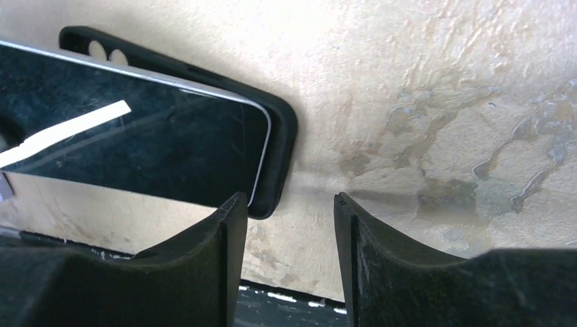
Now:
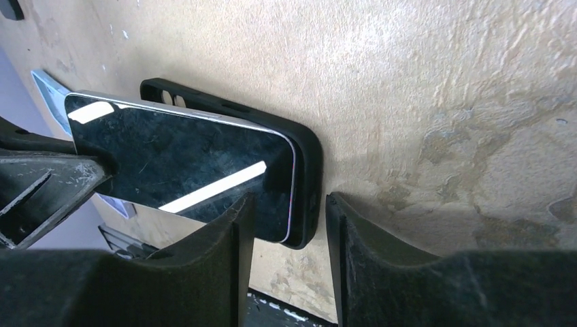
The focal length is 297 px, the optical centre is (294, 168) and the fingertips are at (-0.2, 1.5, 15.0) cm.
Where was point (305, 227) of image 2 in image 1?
[273, 200]
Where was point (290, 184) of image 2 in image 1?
[259, 156]
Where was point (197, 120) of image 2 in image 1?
[158, 84]
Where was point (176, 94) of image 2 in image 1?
[115, 48]
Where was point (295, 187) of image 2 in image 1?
[264, 158]
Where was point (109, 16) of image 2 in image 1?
out of view
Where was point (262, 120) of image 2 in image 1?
[241, 90]
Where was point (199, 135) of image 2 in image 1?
[159, 102]
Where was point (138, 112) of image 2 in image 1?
[69, 68]
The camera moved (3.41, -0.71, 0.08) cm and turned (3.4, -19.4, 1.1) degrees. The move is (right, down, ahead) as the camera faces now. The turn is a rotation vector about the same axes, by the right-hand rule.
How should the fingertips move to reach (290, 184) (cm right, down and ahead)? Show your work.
In image 1: (259, 156)
Lens distortion: small
Corrected for the turn = (259, 156) rotated by (-3.4, 19.4, -1.1) degrees = (361, 173)
Parallax in x = 361 - 290 = 71 px
Pixels from centre = 361 - 294 = 67 px
Depth = (focal length * move right - pixels from centre * move ahead) / parallax = (297 * 3.41 - 67 * 0.08) / 71 = (1012.77 - 5.36) / 71 = 1007.41 / 71 = 14.2 cm
Right of the camera = (x - centre x) * depth / focal length = (290 - 294) * 14.2 / 297 = -0.2 cm
Down from the camera = (y - centre y) * depth / focal length = (184 - 168) * 14.2 / 297 = 0.8 cm
Offset = (right, down, depth) - fingertips = (-0.2, 0.8, 14.2) - (-0.2, 1.5, 15.0) = (0.0, -0.7, -0.8) cm
Is that point where the fingertips would close? maybe
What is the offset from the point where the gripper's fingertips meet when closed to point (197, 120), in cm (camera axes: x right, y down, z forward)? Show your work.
In image 1: (158, 84)
Lens distortion: small
Corrected for the turn = (158, 84) rotated by (-3.4, 19.4, -1.1) degrees = (267, 111)
Parallax in x = 267 - 197 = 70 px
Pixels from centre = 267 - 294 = -27 px
Depth = (focal length * move right - pixels from centre * move ahead) / parallax = (297 * 3.41 - (-27) * 0.08) / 70 = (1012.77 - (-2.16)) / 70 = 1014.93 / 70 = 14.5 cm
Right of the camera = (x - centre x) * depth / focal length = (197 - 294) * 14.5 / 297 = -4.7 cm
Down from the camera = (y - centre y) * depth / focal length = (120 - 168) * 14.5 / 297 = -2.3 cm
Offset = (right, down, depth) - fingertips = (-4.7, -2.3, 14.5) - (-0.2, 1.5, 15.0) = (-4.5, -3.8, -0.5) cm
Is that point where the fingertips would close? no
